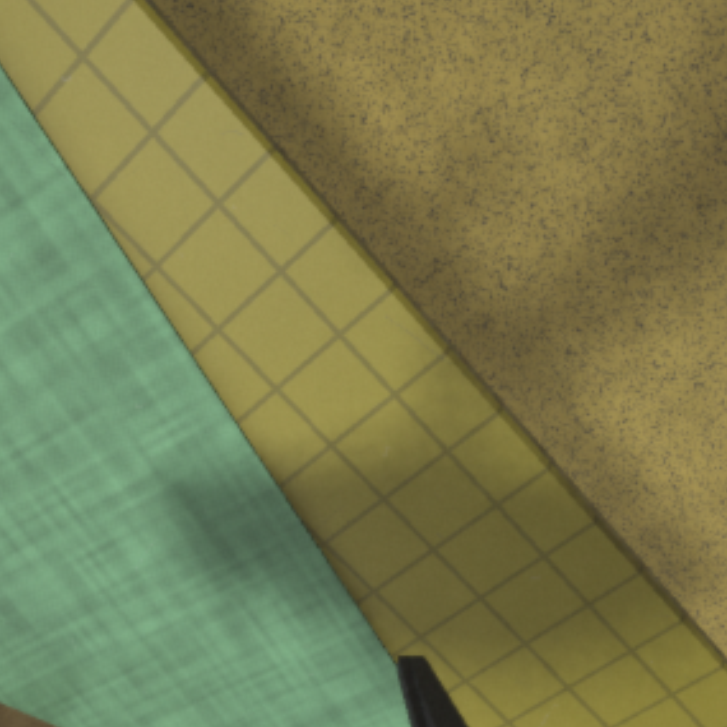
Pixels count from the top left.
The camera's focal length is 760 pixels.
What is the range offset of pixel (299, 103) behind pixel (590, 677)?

Something like 52.5 cm.

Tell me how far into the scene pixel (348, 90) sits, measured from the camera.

80.5 cm.

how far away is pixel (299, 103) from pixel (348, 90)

Just about 5.1 cm.

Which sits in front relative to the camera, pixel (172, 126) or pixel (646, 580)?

pixel (172, 126)

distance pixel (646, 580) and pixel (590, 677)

approx 4.4 cm

